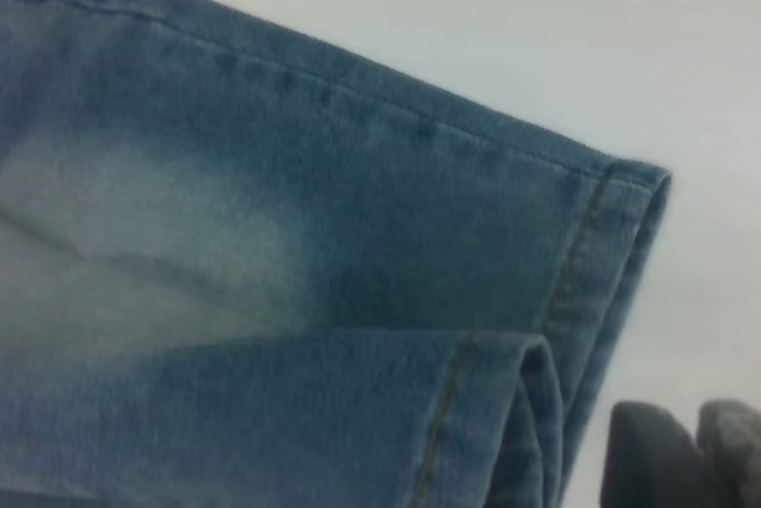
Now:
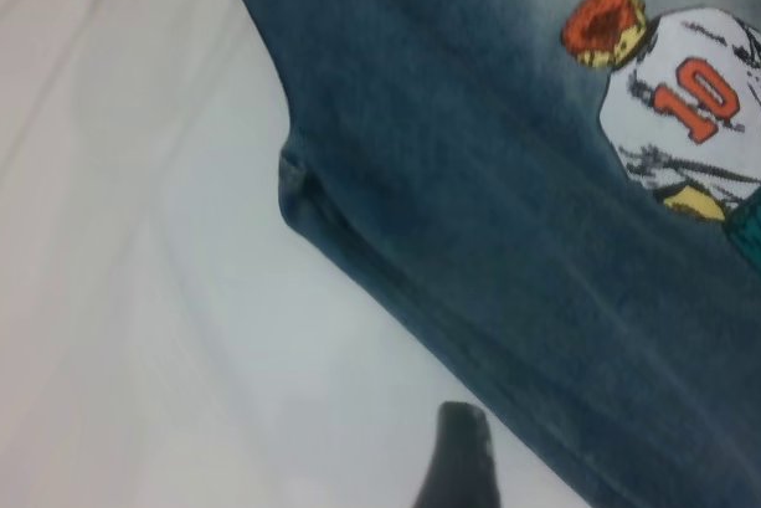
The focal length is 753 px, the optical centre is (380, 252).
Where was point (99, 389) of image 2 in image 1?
out of view
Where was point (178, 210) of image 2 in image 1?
out of view
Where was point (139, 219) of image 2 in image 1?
out of view
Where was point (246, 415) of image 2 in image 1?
out of view
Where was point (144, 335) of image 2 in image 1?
out of view
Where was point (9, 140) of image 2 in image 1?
out of view
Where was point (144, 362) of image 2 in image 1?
out of view
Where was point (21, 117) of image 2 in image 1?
out of view
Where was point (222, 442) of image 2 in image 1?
out of view
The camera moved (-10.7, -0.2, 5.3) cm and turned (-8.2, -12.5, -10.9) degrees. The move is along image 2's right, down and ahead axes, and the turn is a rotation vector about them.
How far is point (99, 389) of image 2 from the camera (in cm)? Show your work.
Match in image 1: out of view, so can't triangulate
Estimated depth: about 32.6 cm
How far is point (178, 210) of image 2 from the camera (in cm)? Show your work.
Match in image 1: out of view, so can't triangulate
Estimated depth: about 33.5 cm
